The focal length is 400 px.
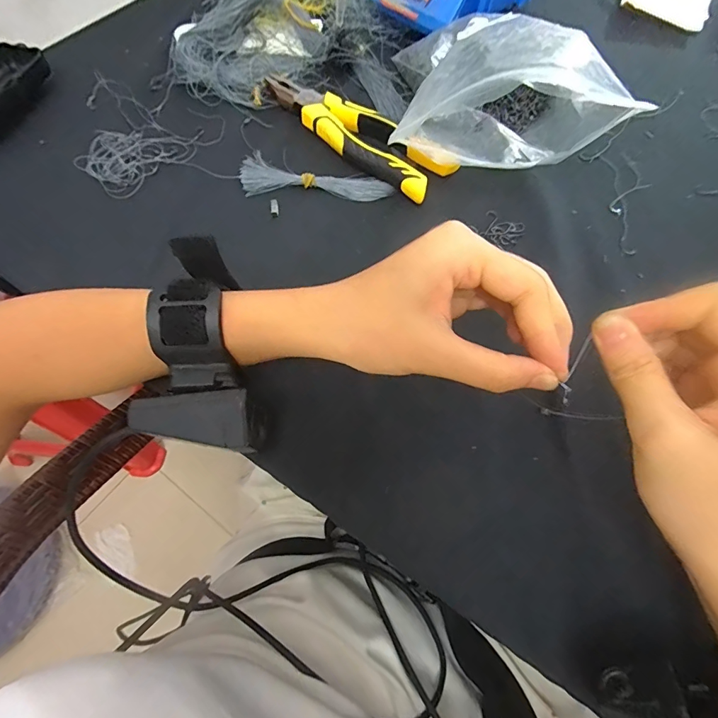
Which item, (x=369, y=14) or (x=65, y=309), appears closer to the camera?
(x=65, y=309)

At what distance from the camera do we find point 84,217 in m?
0.324

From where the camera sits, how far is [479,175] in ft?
1.064

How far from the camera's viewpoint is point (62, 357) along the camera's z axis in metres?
0.210

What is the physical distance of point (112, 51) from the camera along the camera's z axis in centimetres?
39.6

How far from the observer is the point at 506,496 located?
22.2cm

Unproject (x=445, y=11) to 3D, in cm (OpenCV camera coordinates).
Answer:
(8.0, -32.4, 37.1)

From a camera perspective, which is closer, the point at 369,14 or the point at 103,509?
the point at 369,14

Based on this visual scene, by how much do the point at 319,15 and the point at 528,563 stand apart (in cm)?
53.7

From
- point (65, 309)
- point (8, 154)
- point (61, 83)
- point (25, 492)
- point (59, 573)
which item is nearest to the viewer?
point (65, 309)

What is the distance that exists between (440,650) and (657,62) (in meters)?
0.607

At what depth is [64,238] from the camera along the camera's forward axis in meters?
0.328

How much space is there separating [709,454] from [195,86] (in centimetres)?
45.6

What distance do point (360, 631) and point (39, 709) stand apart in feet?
0.678

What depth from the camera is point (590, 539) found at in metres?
0.205

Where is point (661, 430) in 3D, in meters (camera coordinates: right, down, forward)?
(0.111, 0.026, 0.146)

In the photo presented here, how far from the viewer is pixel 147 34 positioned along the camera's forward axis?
403 mm

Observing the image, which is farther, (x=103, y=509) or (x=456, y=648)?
(x=103, y=509)

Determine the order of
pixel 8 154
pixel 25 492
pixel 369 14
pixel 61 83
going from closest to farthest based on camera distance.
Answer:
1. pixel 25 492
2. pixel 8 154
3. pixel 61 83
4. pixel 369 14

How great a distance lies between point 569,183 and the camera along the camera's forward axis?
0.329m

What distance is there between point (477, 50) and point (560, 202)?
5.01 inches

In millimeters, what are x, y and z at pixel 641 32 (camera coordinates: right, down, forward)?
(309, -357, 434)

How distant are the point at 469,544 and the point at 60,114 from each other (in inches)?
18.85
